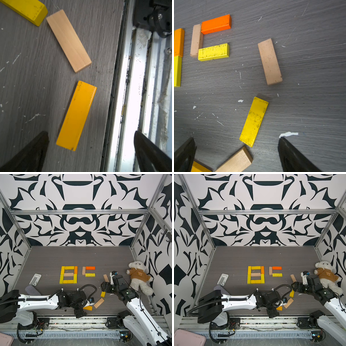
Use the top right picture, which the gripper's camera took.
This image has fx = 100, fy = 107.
### Which object has the greater depth, the surface at (209, 64) or the yellow block at (253, 121)? Tell me briefly.
Probably the surface at (209, 64).

### Say whether the surface at (223, 69) is located less than 13 cm from the camera that shot this. (Y/N)
N

### Distance from the surface at (189, 106) to the yellow block at (253, 121)? A rough figure will do. Tell me briefly.
Straight line: 19 cm.

### Identify whichever of the surface at (194, 13) and the surface at (216, 151) lies farther from the camera. Tell me briefly.
Probably the surface at (194, 13).

### Does the surface at (180, 73) lie farther from the camera than the surface at (268, 65)? (Y/N)
Y

